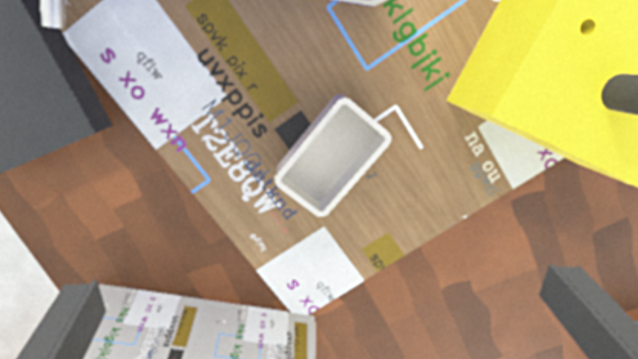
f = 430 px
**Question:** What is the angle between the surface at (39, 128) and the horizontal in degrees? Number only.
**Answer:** 0

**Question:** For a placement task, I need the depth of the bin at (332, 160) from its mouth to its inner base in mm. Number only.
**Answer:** 21

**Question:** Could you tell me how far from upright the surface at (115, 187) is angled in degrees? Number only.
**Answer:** 90

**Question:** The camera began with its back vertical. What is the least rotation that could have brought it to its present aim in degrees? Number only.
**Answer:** 73

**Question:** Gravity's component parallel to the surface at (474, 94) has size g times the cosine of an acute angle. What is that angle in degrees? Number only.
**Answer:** 0

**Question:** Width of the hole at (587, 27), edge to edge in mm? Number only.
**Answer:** 8

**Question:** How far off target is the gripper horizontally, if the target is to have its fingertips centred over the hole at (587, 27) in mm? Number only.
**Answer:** 154

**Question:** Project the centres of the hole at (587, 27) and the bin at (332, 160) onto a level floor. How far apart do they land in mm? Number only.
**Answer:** 144

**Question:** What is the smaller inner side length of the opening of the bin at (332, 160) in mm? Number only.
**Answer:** 36

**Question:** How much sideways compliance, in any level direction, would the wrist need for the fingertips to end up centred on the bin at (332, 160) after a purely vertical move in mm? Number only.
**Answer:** 23

